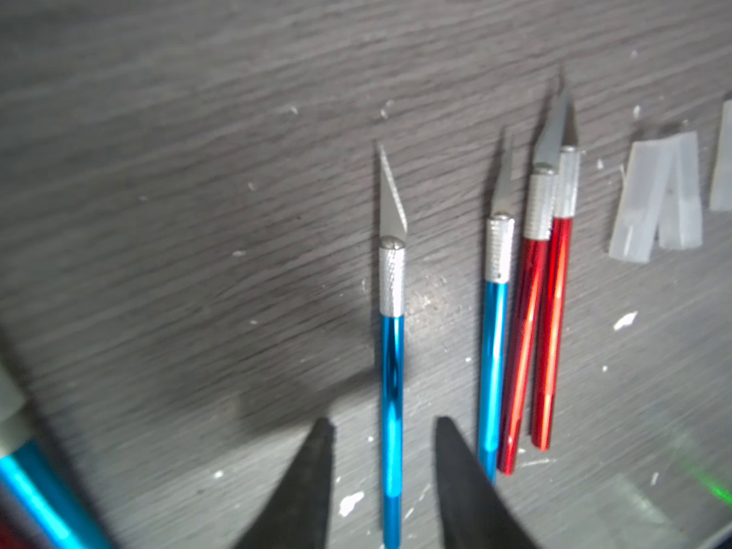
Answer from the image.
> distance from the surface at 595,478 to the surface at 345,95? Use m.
0.207
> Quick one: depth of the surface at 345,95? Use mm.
78
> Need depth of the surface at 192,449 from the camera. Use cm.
9.6
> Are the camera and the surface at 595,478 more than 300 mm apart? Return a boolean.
False
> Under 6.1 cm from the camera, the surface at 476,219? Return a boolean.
False
